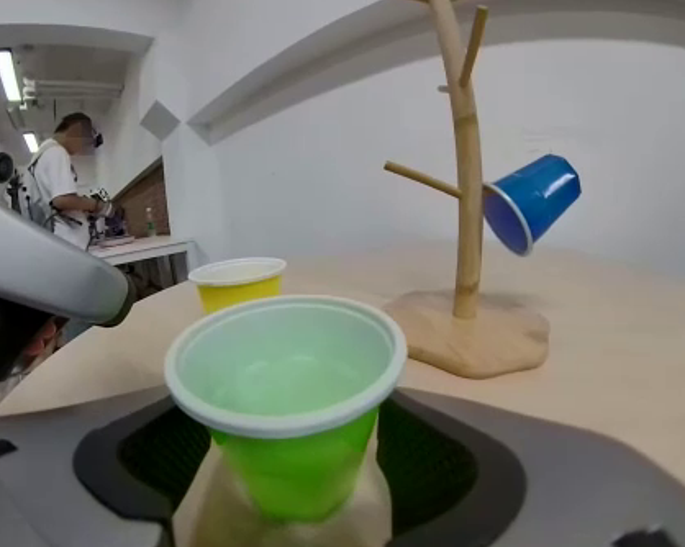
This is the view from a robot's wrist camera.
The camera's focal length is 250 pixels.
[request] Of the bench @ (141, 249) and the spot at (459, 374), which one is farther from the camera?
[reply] bench @ (141, 249)
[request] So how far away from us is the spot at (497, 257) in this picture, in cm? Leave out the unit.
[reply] 49.6
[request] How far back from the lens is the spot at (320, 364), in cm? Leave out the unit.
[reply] 9.9
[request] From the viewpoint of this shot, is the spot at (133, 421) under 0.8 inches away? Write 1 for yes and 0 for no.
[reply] 0
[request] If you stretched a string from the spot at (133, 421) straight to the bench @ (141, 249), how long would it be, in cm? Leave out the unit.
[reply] 131.3
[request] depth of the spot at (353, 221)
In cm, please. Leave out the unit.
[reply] 93.4
